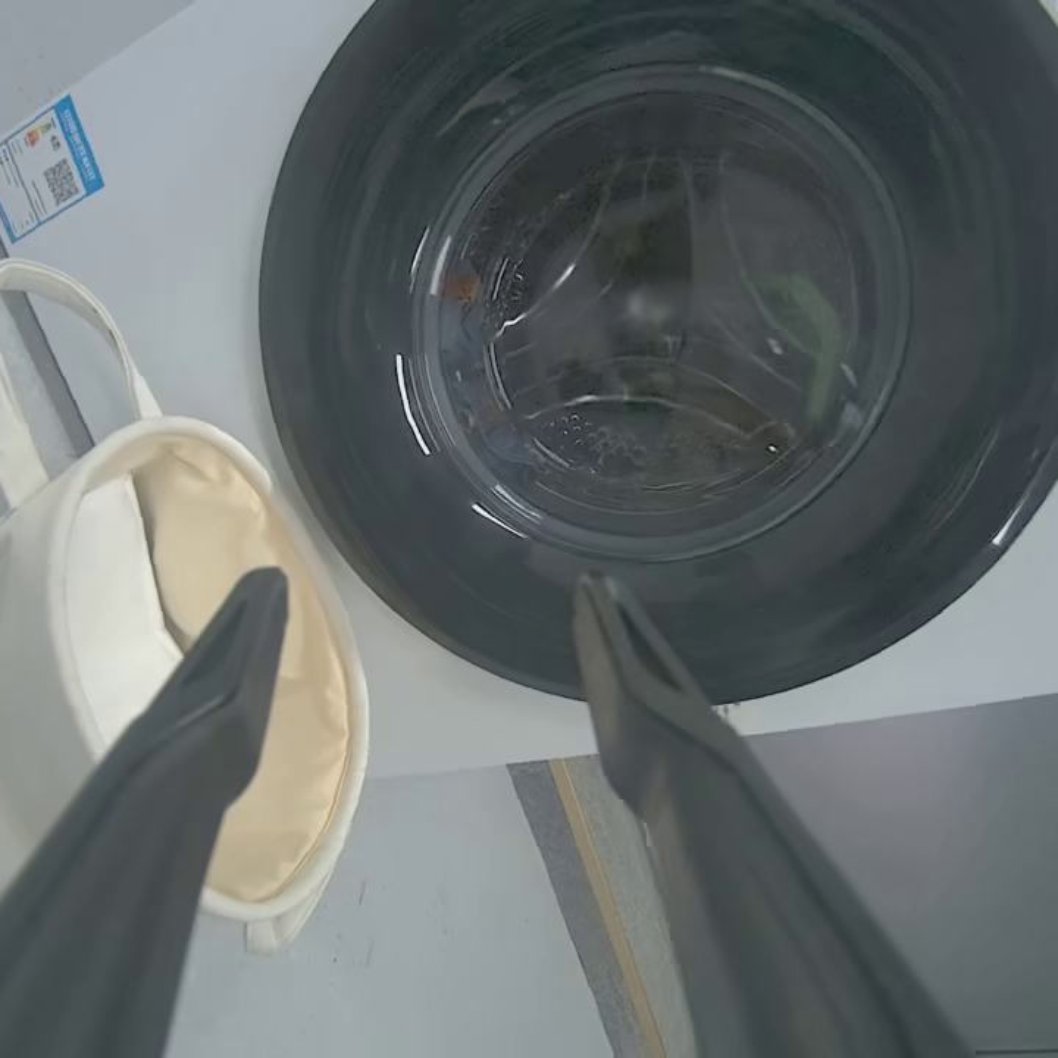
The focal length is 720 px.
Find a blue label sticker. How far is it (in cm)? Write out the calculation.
Location: (37, 171)
Edges: (16, 133), (64, 209)
Size in the image = √((64 - 16)² + (209 - 133)²) = 90 px
True size ≈ 6.5 cm
Distance from the camera = focal length · true size / size in the image = 720 · 6.5 / 90 = 52.0 cm
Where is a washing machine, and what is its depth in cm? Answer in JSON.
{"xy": [807, 310], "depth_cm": 42.6}
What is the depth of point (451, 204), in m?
0.446
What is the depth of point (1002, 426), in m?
0.363
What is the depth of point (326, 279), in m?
0.455
